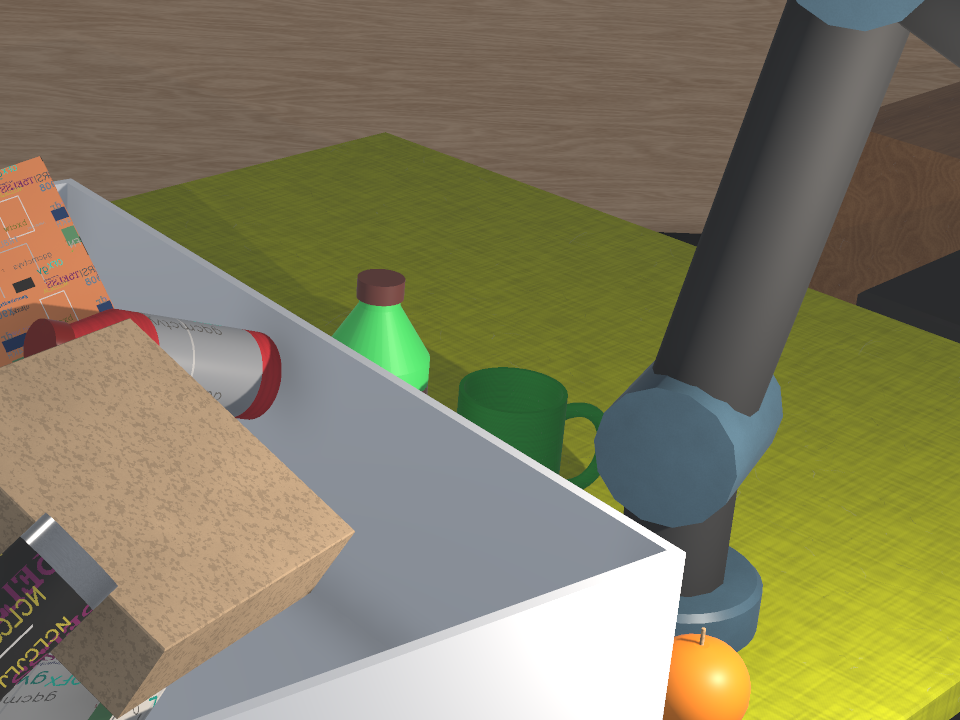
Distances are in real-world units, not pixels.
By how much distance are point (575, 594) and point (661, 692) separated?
104 millimetres

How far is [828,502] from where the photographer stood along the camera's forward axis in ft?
4.735

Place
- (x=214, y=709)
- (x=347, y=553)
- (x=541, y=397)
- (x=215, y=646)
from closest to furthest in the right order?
1. (x=215, y=646)
2. (x=214, y=709)
3. (x=347, y=553)
4. (x=541, y=397)

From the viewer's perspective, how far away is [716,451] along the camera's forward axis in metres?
1.173

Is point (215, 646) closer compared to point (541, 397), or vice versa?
point (215, 646)

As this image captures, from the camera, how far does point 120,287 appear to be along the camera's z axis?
4.534 feet

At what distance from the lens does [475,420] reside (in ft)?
4.334

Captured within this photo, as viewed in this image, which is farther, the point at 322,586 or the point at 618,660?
the point at 322,586

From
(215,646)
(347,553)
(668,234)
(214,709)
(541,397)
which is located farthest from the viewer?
(668,234)

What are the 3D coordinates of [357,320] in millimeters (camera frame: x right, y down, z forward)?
(-76, -25, 1295)

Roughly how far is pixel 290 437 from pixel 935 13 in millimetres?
460

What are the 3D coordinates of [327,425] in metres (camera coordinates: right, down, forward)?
(-0.090, 0.039, 1.220)

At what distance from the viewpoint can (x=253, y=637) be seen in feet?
3.992

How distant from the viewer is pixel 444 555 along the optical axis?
3.788 feet

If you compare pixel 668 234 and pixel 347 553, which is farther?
pixel 668 234

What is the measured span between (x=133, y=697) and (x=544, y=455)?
0.450m

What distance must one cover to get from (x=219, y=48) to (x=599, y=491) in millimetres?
2669

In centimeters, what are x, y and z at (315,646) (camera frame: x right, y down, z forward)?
(-9.6, 16.8, 121.3)

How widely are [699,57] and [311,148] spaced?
0.779m

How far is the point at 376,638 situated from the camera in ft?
4.021

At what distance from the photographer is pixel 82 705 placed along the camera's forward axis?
966 millimetres

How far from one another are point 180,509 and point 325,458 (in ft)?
0.776

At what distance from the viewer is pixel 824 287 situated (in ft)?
10.534
